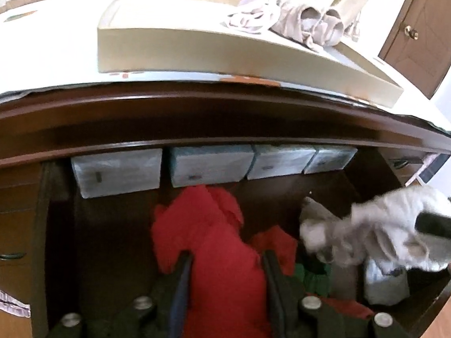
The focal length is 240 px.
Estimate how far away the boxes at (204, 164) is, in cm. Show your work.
Physical span ~ 9.7 cm
Endpoints: (171, 168), (253, 160)
Apparent span = sqrt((253 - 171)**2 + (168 - 160)**2) = 82 px
Distance from the camera = focal length * physical span / apparent span = 240 * 9.7 / 82 = 28.4 cm
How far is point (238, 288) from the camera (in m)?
0.105
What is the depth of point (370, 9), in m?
0.642
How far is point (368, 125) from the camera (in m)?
0.220
